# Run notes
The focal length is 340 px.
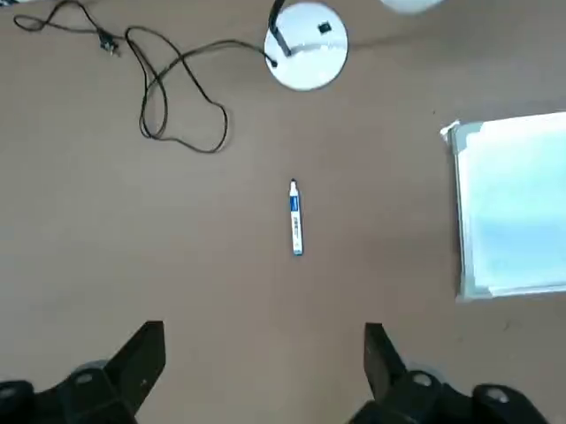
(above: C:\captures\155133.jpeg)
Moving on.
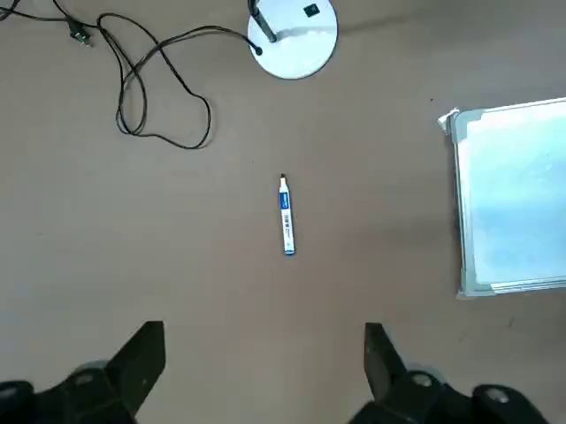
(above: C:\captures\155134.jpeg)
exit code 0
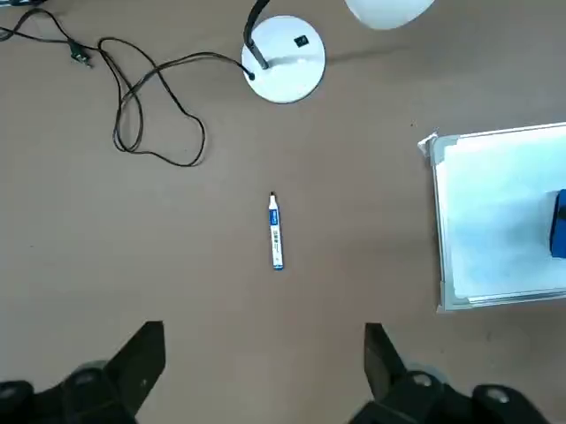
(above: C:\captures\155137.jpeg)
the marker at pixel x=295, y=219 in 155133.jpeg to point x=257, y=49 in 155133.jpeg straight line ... 30.2 cm.
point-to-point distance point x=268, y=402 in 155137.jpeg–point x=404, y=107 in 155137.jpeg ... 57.8 cm.
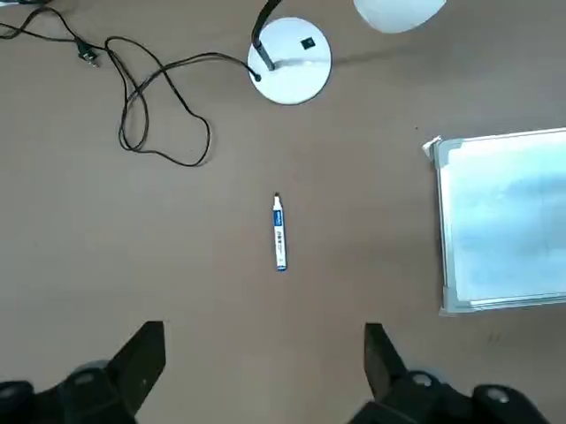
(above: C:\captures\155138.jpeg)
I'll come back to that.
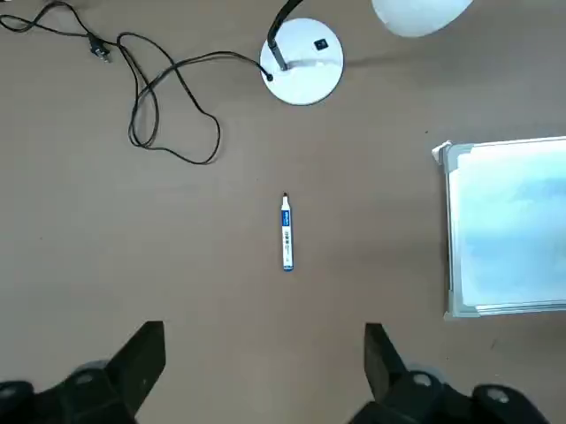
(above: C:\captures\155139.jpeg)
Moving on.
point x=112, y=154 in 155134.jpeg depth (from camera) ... 59.4 cm.
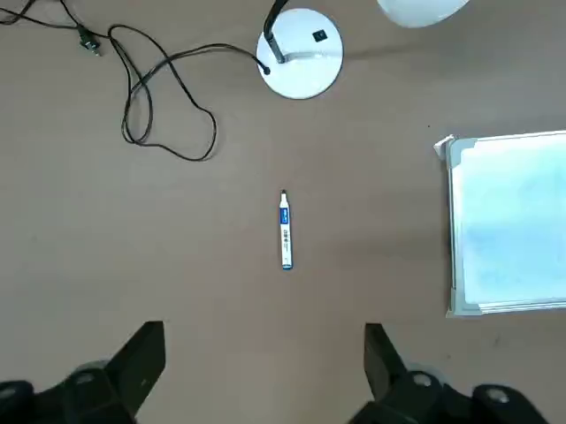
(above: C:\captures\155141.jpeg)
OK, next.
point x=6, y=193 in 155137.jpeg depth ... 62.8 cm.
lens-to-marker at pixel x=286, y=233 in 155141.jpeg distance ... 58.6 cm.
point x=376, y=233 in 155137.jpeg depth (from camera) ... 59.5 cm.
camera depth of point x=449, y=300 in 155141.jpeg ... 59.0 cm.
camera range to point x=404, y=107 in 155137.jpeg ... 57.4 cm.
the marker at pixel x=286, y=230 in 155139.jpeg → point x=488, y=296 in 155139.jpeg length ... 36.6 cm.
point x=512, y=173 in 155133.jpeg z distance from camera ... 55.9 cm.
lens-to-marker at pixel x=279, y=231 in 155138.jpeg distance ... 59.9 cm.
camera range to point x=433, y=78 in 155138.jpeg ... 56.9 cm.
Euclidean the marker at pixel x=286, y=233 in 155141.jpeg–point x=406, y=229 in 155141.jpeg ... 20.4 cm.
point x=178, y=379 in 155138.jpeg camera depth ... 63.9 cm.
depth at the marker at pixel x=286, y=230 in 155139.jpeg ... 60.0 cm.
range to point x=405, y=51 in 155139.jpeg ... 57.0 cm.
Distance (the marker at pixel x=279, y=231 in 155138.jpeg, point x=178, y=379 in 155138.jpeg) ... 34.0 cm.
